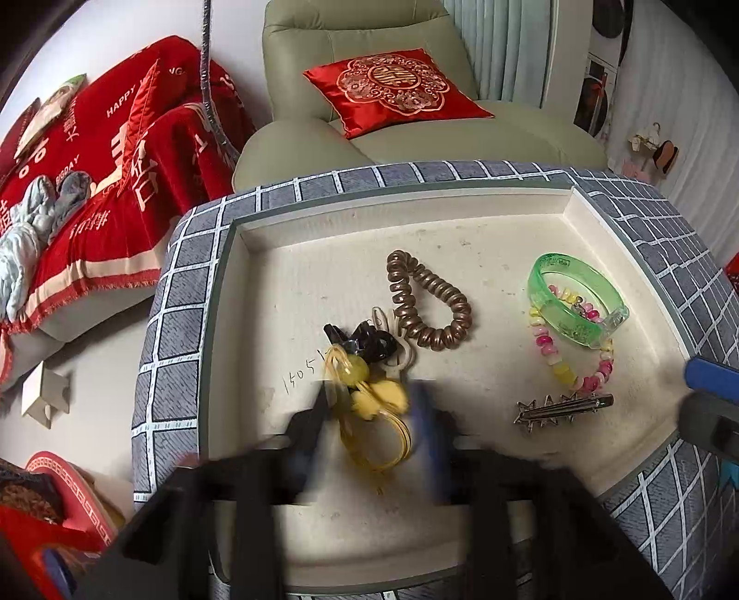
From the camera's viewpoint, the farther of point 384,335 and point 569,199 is point 569,199.
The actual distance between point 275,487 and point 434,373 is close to 3.8 in.
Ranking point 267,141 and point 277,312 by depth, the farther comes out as point 267,141.
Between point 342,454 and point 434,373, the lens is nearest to point 342,454.
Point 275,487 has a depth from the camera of 2.6 in.
